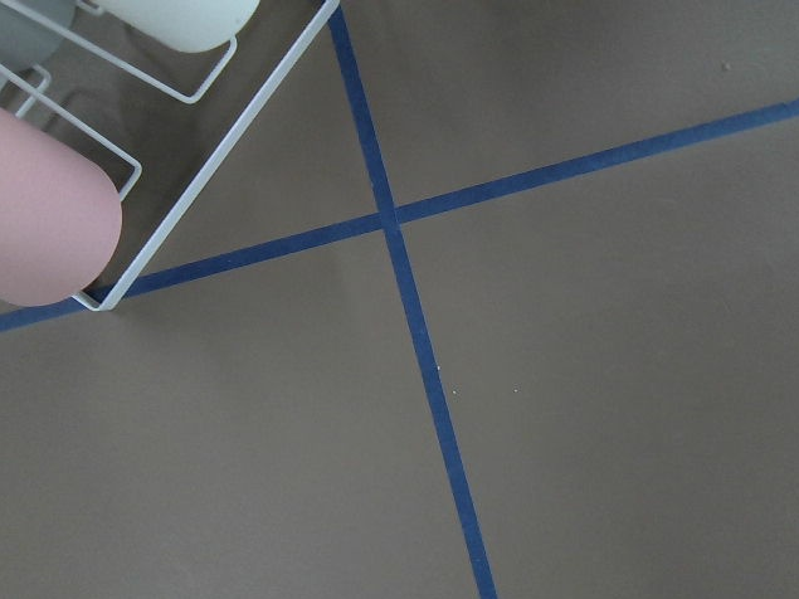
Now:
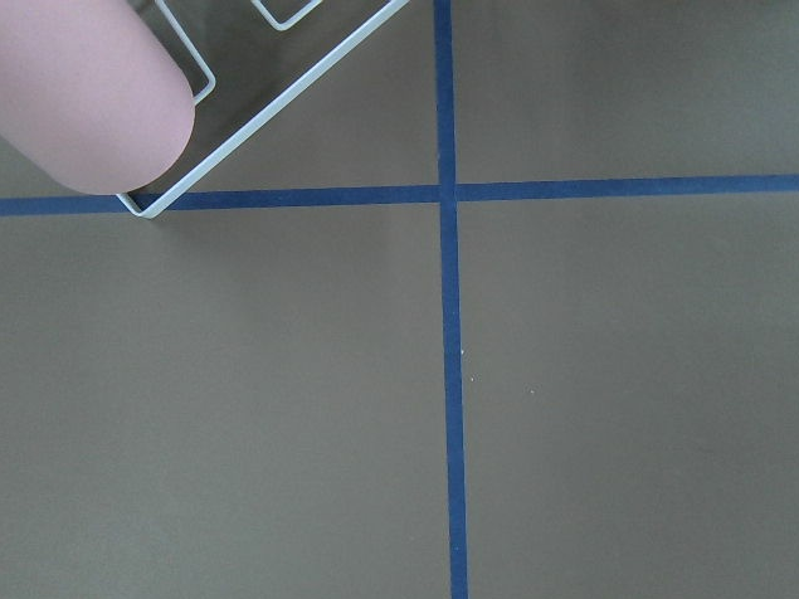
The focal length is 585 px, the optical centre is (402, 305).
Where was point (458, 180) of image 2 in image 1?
[396, 203]
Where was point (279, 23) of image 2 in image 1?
[189, 96]
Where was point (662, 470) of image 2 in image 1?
[663, 439]
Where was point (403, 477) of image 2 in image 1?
[410, 503]
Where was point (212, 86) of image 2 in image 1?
[138, 171]
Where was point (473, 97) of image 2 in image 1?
[391, 120]
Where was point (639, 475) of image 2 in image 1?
[642, 449]
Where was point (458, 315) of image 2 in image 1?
[427, 333]
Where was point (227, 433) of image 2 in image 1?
[230, 499]
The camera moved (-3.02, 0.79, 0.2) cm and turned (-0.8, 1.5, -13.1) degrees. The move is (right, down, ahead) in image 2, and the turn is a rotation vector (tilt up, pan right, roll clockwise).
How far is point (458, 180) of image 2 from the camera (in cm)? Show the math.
In image 1: (396, 203)
Lens distortion: small
With the camera's turn undone = (396, 203) rotated by (0.8, -1.5, 13.1) degrees = (405, 194)
Parallax in x = 405 − 458 = -53 px
Pixels from centre = 405 − 402 = 3 px
Depth = (focal length × move right − pixels from centre × move ahead) / parallax = (585 × (-3.02) − 3 × 0.2) / (-53) = (-1766.7 − 0.6) / (-53) = -1767.3 / (-53) = 33.3 cm
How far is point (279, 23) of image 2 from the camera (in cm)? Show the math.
In image 1: (189, 96)
Lens distortion: small
With the camera's turn undone = (189, 96) rotated by (0.8, -1.5, 13.1) degrees = (225, 40)
Parallax in x = 225 − 279 = -54 px
Pixels from centre = 225 − 402 = -177 px
Depth = (focal length × move right − pixels from centre × move ahead) / parallax = (585 × (-3.02) − (-177) × 0.2) / (-54) = (-1766.7 − (-35.4)) / (-54) = -1731.3 / (-54) = 32.1 cm
